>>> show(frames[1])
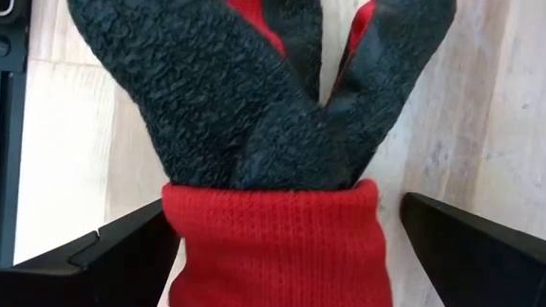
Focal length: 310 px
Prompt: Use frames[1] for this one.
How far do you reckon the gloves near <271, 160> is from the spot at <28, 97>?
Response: 13.3 centimetres

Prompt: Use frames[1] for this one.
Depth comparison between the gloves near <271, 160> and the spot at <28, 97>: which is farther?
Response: the spot at <28, 97>

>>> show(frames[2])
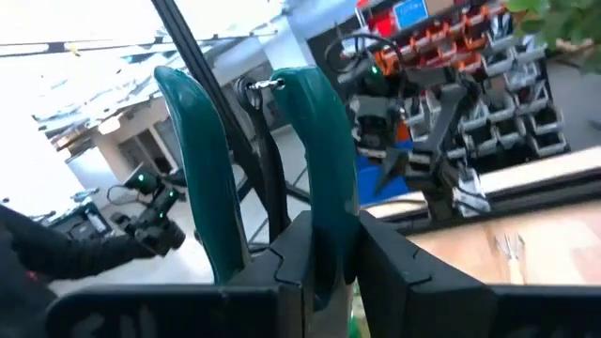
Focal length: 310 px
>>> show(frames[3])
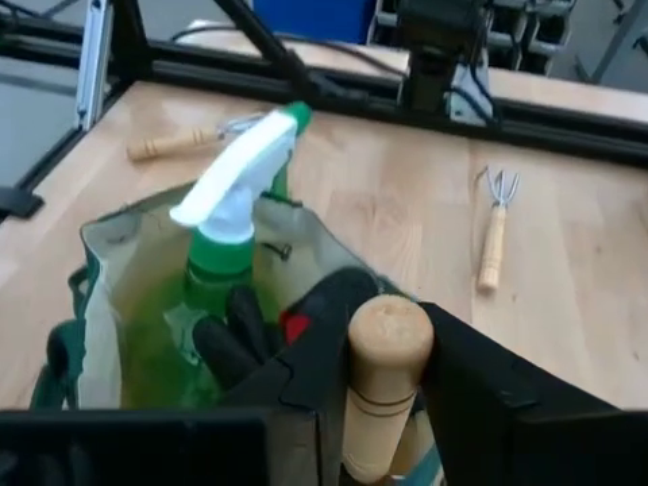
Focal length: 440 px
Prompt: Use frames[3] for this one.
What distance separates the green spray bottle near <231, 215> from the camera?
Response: 19.9 centimetres

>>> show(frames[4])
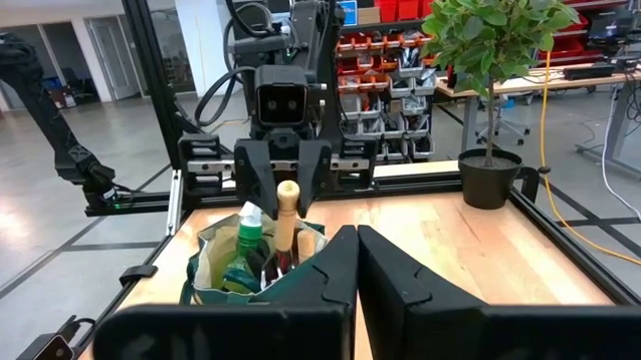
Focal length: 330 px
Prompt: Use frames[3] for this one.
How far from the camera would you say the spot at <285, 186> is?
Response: 24.1 centimetres

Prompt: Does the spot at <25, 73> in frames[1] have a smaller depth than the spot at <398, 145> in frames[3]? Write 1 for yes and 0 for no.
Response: 1

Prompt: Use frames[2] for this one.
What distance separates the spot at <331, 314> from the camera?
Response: 9.2 centimetres

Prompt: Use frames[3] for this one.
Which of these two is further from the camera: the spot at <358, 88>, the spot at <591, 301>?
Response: the spot at <358, 88>

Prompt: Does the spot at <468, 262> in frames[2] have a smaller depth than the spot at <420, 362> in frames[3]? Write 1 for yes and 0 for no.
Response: 0

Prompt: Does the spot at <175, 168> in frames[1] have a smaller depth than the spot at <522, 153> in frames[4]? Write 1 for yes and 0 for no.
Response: 1

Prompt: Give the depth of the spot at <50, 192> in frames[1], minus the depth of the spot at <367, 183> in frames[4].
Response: -20.2 centimetres

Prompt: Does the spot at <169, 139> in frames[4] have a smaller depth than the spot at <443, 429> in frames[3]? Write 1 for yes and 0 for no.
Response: 0

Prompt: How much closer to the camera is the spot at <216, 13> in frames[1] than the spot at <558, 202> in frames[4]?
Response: 219.5 centimetres

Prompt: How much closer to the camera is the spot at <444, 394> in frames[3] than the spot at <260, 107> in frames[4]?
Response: 22.2 centimetres

